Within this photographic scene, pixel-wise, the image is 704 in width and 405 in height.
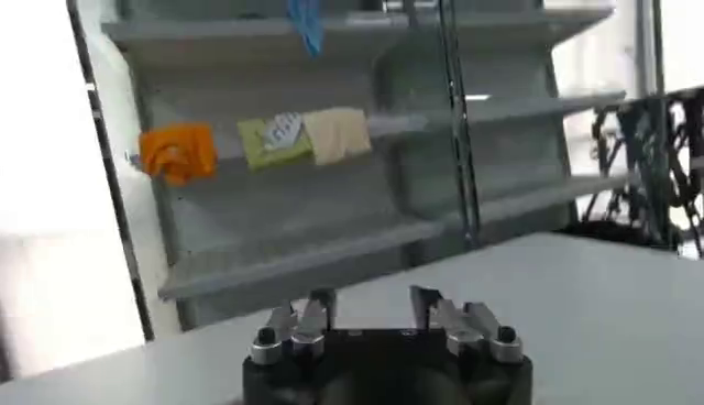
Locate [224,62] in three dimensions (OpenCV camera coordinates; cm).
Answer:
(-45.2, -51.0, 130.4)

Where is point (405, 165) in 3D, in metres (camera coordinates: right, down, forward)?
(0.228, -0.156, 1.500)

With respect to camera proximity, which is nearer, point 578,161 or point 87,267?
point 87,267

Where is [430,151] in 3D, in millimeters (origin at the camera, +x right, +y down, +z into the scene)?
(297, -192, 1337)

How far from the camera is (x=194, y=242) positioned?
53.50 inches

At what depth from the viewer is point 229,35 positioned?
106.6 centimetres

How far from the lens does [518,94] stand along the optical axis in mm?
1854

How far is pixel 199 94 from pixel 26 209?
2.683ft

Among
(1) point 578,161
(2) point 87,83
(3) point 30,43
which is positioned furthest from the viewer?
(1) point 578,161

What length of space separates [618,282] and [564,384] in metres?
0.245

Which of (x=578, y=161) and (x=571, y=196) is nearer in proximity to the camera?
(x=571, y=196)

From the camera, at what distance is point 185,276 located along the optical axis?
105.2 cm

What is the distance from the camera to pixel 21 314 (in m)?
1.421

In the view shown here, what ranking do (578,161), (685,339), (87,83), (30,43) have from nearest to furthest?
(685,339) < (87,83) < (30,43) < (578,161)

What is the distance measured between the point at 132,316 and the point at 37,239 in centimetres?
46.9

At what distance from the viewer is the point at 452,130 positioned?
1139 millimetres

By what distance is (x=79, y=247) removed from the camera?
1.457 m

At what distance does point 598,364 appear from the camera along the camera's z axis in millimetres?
324

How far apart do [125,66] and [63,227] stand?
70.1 centimetres

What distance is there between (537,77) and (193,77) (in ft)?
5.487

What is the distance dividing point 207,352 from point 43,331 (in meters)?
1.487

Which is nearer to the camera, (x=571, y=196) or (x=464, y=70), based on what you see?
(x=571, y=196)

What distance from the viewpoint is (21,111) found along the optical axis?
1.380 meters
